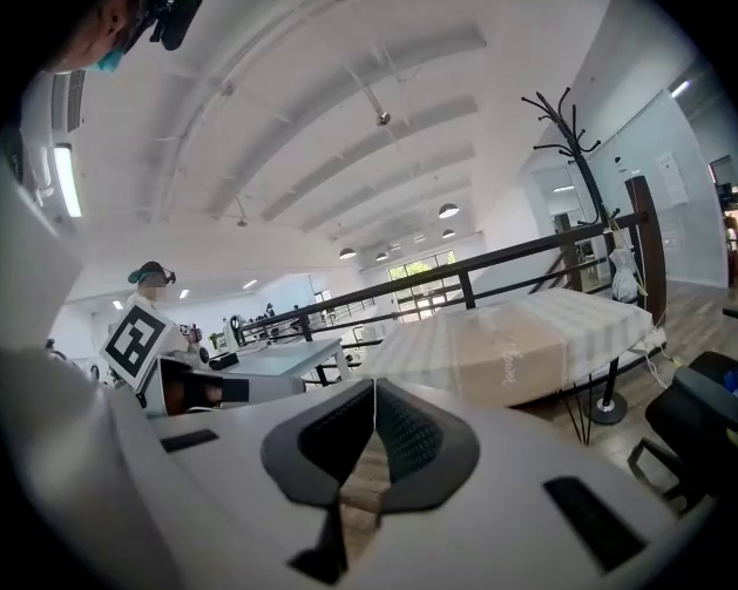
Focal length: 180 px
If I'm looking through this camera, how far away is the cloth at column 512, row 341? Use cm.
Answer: 43.3cm
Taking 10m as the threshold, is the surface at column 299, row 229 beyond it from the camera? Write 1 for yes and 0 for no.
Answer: 0
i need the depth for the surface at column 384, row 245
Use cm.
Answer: 661.0cm
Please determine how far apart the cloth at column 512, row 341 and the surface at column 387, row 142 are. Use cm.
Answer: 386.7cm
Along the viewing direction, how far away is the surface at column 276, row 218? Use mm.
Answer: 4380mm
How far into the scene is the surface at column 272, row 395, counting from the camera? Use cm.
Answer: 12.3cm
